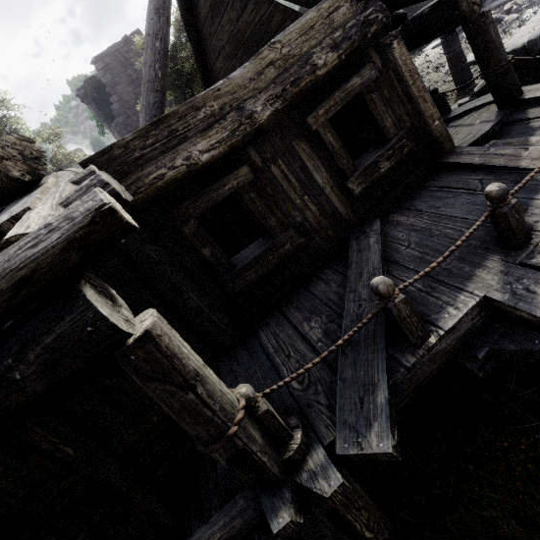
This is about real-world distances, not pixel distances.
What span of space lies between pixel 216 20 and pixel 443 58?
13.6 m

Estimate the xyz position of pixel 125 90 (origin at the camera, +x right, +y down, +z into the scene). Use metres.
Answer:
(-10.48, -13.03, 22.78)

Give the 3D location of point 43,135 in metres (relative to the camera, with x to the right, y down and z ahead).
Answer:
(-13.47, -8.01, 18.96)

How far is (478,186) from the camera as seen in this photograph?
14.2 ft

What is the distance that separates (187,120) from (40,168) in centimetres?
172

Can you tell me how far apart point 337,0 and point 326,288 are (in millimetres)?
3985

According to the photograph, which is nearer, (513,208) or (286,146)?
(513,208)

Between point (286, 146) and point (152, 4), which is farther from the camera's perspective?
point (152, 4)

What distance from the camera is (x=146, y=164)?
3.96m

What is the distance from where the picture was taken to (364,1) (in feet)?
14.0

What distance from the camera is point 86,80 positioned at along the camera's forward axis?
21974 mm

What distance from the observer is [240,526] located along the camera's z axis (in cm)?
275

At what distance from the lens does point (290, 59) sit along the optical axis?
4.16 m

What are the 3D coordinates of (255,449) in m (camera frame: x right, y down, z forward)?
(-0.11, 1.45, 2.59)

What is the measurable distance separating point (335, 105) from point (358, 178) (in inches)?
43.1

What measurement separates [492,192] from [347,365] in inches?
87.1

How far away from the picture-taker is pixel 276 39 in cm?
407

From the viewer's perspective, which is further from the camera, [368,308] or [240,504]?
[368,308]

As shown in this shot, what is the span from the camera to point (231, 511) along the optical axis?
111 inches

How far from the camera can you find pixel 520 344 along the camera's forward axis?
293cm

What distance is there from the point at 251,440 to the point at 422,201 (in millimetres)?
4199

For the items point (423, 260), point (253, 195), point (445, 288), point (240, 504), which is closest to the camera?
point (240, 504)

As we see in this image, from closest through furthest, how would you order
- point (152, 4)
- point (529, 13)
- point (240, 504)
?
point (240, 504) → point (152, 4) → point (529, 13)
